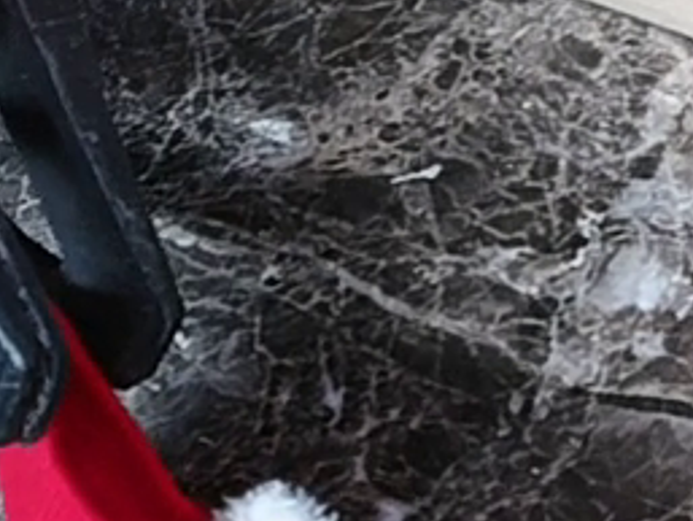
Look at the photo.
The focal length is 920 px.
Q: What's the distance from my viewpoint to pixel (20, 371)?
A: 9.0 cm
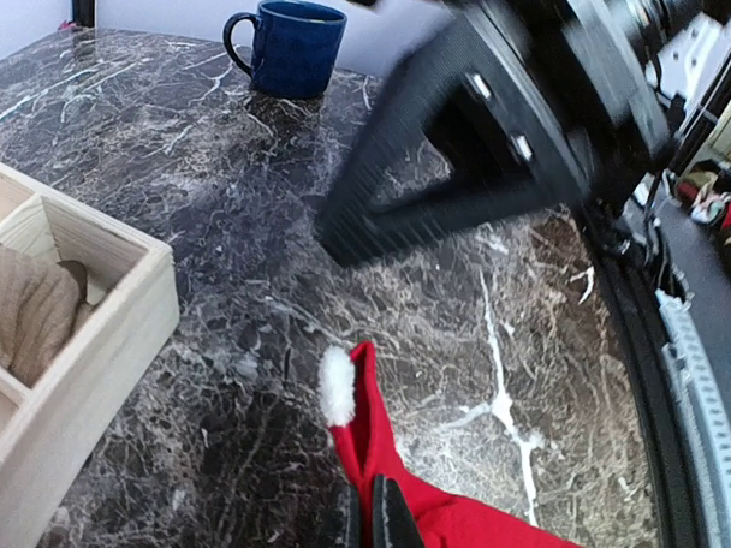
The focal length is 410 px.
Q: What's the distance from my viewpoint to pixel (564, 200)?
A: 11.1 cm
